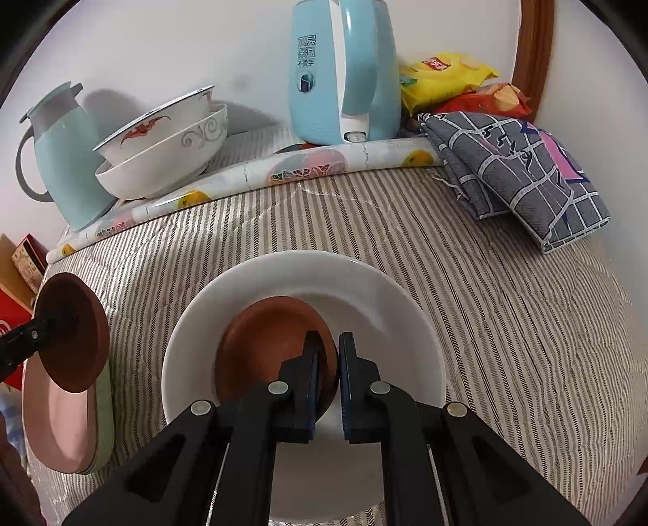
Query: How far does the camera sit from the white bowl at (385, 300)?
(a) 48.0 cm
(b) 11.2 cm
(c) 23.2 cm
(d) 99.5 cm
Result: b
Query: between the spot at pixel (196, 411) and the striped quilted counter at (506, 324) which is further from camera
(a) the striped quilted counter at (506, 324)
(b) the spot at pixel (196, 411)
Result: a
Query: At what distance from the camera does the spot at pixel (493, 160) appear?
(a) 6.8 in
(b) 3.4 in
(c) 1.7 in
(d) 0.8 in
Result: a
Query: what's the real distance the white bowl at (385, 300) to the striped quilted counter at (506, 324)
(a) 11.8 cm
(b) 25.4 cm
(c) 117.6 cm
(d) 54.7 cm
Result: a
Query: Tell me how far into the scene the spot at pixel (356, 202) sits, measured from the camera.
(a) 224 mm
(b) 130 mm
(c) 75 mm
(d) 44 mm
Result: a
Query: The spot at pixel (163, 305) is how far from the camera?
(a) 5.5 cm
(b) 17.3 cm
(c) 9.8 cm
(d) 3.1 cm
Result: b
